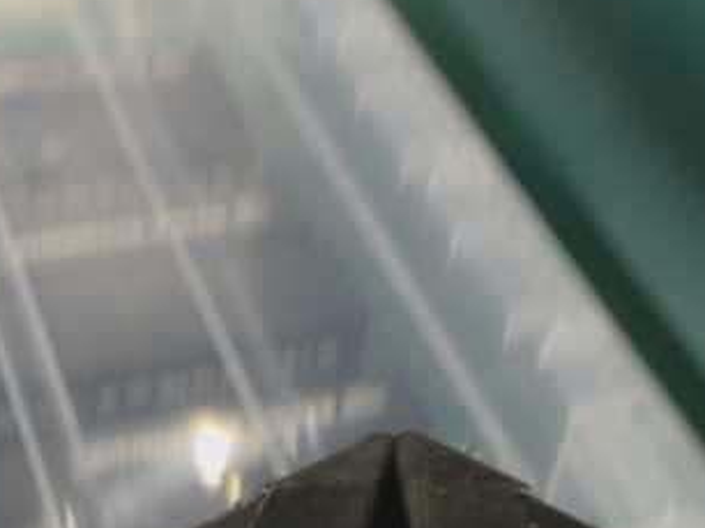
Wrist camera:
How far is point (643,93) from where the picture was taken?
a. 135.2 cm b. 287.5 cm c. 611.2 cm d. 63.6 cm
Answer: d
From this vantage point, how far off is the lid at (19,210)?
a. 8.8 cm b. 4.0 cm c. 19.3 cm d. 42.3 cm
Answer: d
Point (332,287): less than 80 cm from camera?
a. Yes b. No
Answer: a
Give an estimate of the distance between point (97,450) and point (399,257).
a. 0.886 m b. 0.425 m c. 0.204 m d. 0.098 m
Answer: d
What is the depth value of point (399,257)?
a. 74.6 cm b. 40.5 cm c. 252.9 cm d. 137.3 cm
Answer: b
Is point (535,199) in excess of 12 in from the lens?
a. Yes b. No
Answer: a
